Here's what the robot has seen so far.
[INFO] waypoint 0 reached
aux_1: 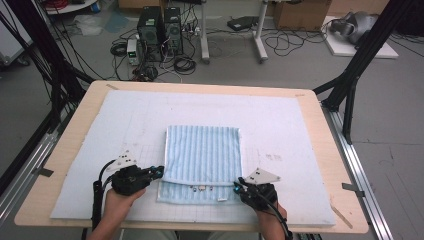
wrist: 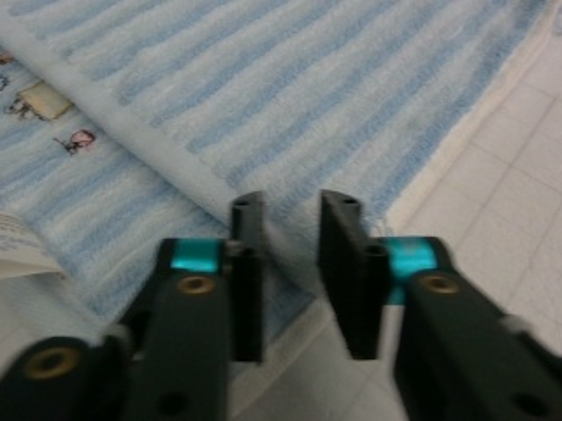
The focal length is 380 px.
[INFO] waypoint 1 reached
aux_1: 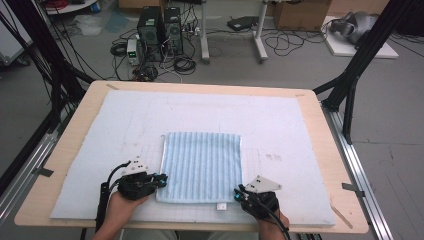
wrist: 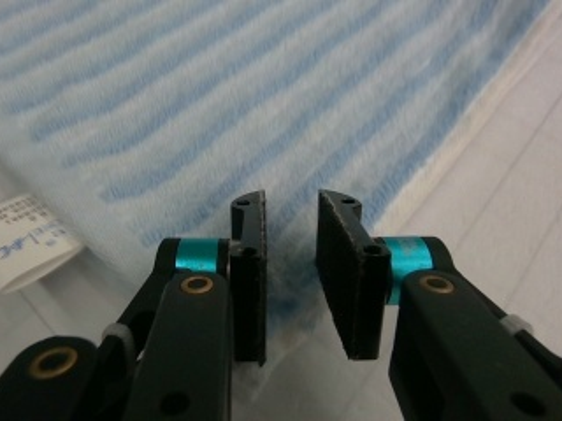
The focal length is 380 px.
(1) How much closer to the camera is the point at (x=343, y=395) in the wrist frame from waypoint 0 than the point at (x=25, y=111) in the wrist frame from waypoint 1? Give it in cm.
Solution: 3.8cm
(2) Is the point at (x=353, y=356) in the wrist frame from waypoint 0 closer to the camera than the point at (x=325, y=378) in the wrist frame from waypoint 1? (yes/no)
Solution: yes
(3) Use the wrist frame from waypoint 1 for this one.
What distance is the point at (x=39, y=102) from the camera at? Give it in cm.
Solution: roughly 13.8cm
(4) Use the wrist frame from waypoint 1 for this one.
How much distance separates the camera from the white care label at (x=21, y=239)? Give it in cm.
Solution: roughly 10.9cm
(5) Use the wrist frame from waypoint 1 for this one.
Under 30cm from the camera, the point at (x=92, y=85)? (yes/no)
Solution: yes
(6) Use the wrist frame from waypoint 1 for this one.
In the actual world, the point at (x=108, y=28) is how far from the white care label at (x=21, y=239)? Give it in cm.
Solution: roughly 10.4cm
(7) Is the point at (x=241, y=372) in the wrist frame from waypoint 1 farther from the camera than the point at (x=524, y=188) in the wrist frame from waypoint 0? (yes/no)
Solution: no
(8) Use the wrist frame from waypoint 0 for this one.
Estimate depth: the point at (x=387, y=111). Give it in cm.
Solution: roughly 15.3cm
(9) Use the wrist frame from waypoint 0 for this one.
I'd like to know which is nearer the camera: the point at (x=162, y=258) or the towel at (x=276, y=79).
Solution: the point at (x=162, y=258)
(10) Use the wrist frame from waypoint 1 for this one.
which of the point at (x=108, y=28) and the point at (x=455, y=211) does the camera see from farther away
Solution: the point at (x=108, y=28)
